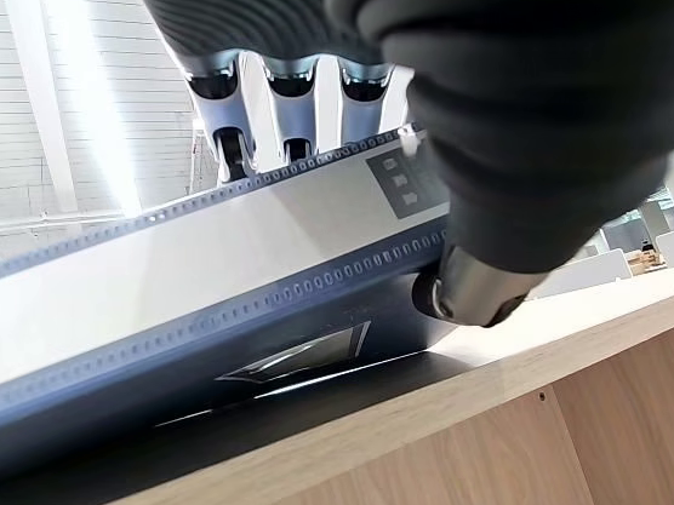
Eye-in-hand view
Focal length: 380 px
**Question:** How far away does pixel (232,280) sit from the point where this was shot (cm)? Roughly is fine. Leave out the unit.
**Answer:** 9

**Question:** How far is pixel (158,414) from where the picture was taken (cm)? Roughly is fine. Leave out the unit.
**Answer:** 12

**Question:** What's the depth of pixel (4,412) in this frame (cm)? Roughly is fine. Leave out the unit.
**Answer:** 7

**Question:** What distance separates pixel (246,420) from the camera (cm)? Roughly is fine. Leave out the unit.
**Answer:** 13

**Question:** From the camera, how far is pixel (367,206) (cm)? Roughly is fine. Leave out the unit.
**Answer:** 10

